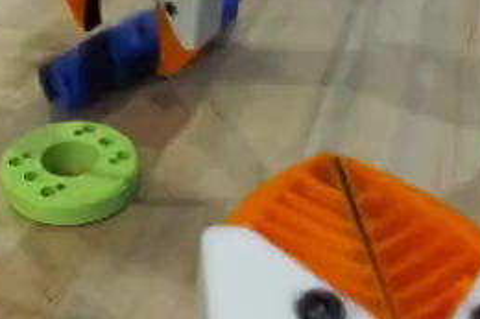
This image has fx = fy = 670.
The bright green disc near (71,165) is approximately 87 millimeters in width.
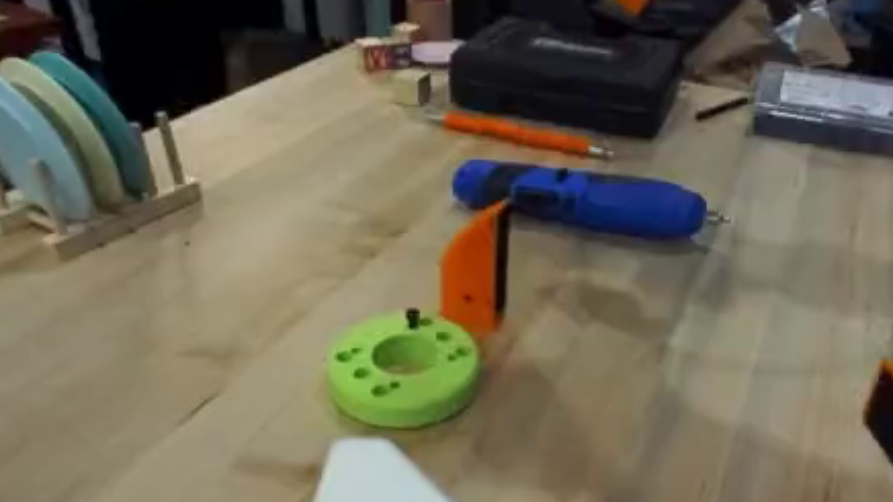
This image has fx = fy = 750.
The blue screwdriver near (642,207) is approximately 43 millimeters in width.
